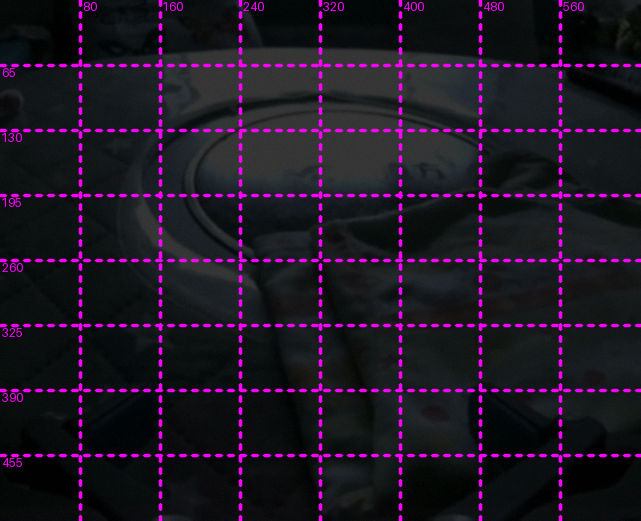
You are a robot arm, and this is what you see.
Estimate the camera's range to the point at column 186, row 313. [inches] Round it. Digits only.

8

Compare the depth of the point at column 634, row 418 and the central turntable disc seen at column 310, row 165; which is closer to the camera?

point at column 634, row 418

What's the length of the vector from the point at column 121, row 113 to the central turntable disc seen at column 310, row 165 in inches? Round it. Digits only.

8

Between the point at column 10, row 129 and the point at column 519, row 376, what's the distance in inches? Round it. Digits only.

18

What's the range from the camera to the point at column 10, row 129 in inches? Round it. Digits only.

15

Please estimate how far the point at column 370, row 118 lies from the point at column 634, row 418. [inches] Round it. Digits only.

13

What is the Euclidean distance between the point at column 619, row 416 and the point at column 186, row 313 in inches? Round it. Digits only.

7

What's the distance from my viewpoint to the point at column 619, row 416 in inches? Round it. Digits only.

6

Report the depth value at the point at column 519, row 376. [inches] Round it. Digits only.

7

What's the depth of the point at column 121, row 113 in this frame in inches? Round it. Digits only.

16

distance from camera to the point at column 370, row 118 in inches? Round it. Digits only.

16

